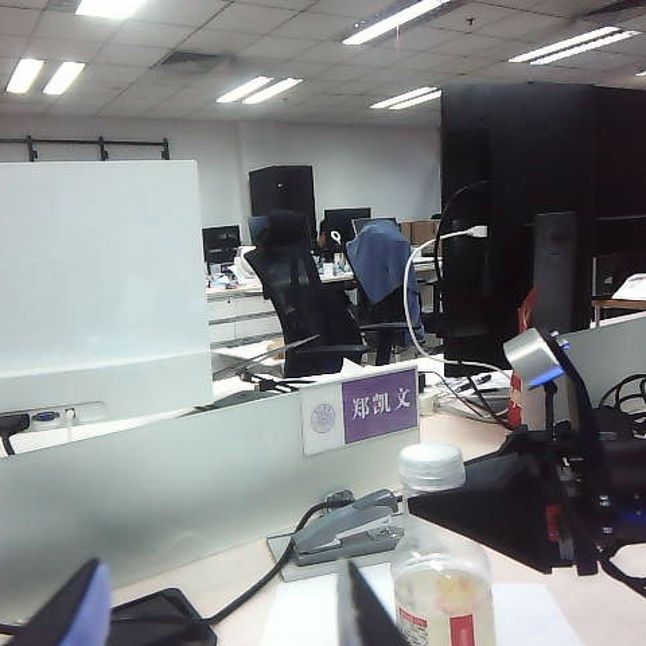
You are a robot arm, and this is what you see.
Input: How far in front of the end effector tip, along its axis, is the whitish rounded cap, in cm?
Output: around 23.3 centimetres
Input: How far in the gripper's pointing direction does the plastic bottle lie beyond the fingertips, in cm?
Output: around 20.1 centimetres
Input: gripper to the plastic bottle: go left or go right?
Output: right
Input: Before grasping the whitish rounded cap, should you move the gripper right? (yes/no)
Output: yes
